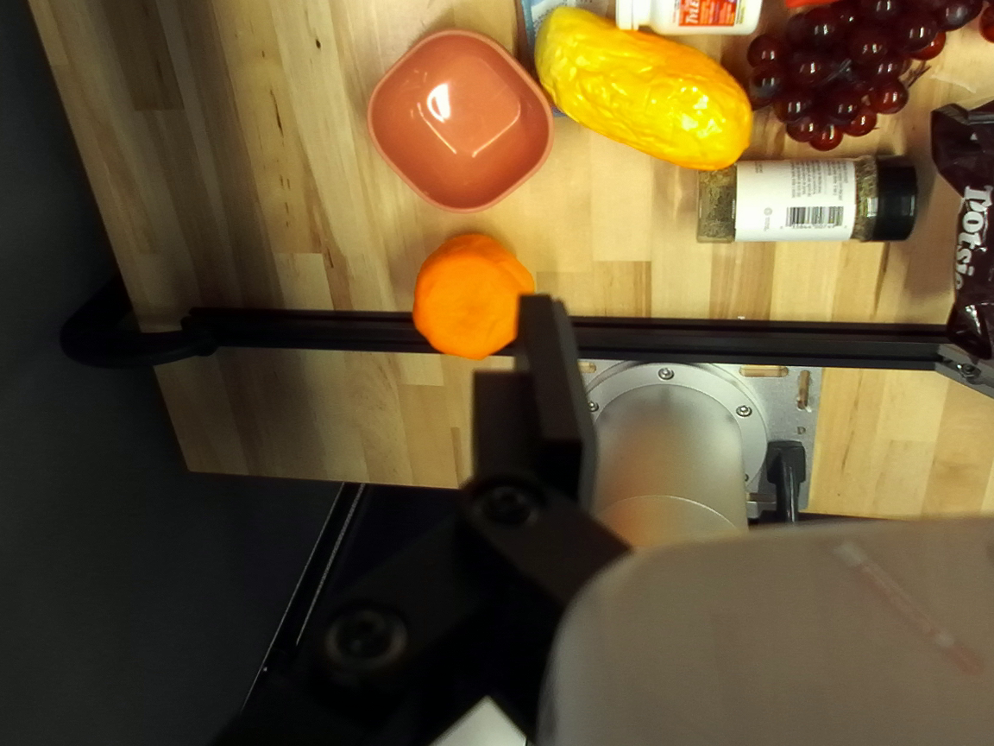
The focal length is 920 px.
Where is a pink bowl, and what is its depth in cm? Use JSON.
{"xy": [456, 104], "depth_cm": 51.4}
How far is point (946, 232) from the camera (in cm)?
50.2
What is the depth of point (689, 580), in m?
0.074
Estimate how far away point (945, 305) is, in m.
0.526
